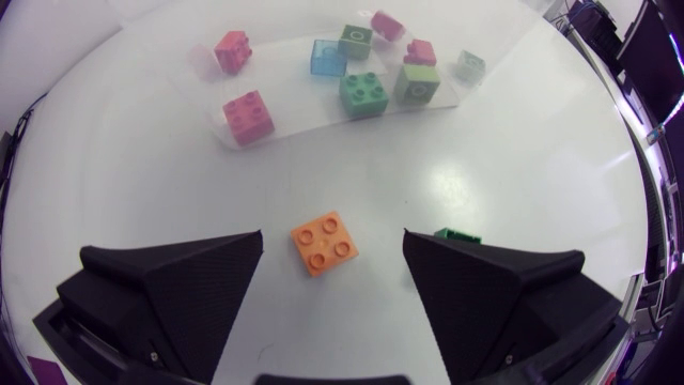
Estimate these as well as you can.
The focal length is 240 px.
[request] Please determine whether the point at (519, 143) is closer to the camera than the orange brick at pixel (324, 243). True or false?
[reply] false
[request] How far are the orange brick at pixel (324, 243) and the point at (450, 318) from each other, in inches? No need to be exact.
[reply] approximately 4 in
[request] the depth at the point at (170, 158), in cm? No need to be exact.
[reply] approximately 18 cm
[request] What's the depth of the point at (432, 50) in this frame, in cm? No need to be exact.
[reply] approximately 13 cm
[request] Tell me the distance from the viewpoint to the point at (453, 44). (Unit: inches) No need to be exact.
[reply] approximately 5 in
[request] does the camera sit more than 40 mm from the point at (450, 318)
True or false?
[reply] true
